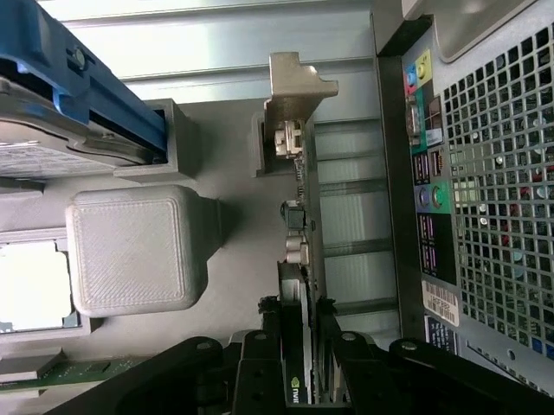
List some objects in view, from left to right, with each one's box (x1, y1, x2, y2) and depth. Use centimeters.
- green circuit board: [0, 357, 147, 393]; 19.8 cm
- blue hard drive caddy: [0, 0, 166, 155]; 7.0 cm
- gray plastic box: [66, 185, 221, 317]; 7.4 cm
- gray plastic holder: [113, 99, 202, 183]; 18.4 cm

